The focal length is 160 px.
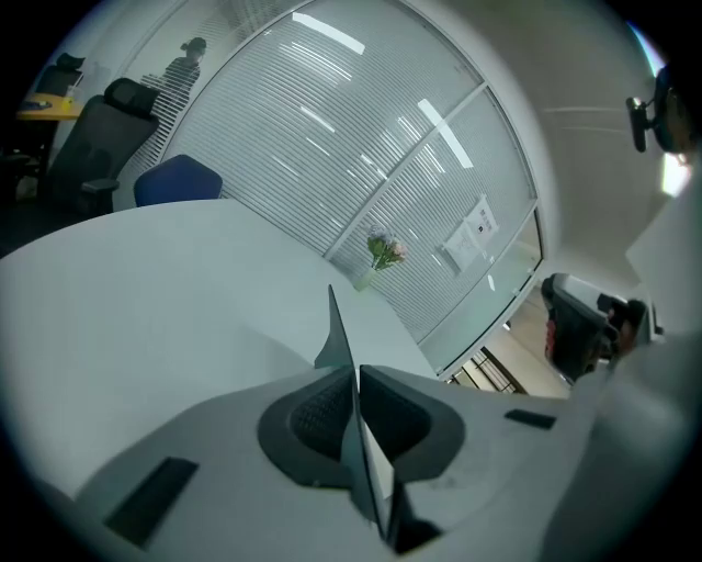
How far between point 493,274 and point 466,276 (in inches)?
15.44

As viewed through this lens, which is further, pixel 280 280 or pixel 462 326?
pixel 462 326

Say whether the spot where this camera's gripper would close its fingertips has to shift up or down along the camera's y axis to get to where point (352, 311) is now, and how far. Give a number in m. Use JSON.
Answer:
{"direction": "down", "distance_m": 0.043}

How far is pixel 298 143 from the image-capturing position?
1.937 feet

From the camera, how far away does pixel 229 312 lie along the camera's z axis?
214 mm

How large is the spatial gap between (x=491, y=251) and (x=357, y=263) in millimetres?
1102

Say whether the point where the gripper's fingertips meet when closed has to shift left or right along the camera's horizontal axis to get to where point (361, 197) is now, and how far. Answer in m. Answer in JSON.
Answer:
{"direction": "right", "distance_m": 0.039}

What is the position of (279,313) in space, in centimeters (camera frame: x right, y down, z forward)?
(-13.7, 5.9, 29.2)

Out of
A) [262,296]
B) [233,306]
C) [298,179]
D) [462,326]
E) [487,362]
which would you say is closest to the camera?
[233,306]

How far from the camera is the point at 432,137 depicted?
65.8 cm

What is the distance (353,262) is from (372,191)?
0.388 m

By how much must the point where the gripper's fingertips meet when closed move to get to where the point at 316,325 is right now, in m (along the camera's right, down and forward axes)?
(-0.083, 0.039, 0.229)

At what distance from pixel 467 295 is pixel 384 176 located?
3.685 feet

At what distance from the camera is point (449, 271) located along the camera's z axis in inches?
41.66

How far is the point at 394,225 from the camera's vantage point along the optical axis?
2.805ft

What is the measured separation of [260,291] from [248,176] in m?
0.660

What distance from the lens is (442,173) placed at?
761 millimetres

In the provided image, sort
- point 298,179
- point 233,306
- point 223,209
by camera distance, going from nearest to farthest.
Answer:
point 233,306
point 223,209
point 298,179

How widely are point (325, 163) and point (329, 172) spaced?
51 millimetres

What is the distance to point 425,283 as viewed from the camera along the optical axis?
1061 mm

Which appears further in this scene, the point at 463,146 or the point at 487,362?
the point at 487,362

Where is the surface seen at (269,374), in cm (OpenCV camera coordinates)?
(-10.7, 12.0, 18.3)

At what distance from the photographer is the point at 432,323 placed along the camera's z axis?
1.254 m

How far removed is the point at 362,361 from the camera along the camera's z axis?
33.4 centimetres

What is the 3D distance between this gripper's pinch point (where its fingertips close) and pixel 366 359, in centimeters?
27.2

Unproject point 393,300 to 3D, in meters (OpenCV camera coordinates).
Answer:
(0.274, 0.121, 1.065)

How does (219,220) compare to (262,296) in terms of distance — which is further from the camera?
(219,220)
